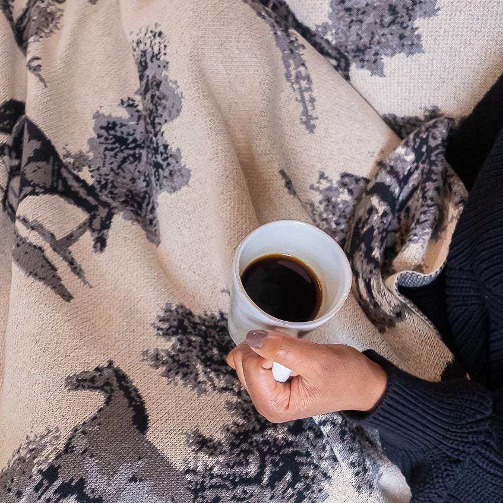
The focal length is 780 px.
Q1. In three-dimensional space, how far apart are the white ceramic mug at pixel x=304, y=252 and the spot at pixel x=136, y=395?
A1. 15.8 centimetres

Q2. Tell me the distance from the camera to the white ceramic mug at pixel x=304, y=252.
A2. 53.2 centimetres

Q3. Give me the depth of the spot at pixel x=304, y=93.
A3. 63.6 centimetres

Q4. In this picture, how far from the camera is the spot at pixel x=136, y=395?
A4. 56.8 centimetres

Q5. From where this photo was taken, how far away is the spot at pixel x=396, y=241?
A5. 60.9 centimetres

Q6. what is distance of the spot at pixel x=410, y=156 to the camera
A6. 59.5 centimetres

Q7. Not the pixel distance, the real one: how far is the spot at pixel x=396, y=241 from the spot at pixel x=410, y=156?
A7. 6.6 centimetres

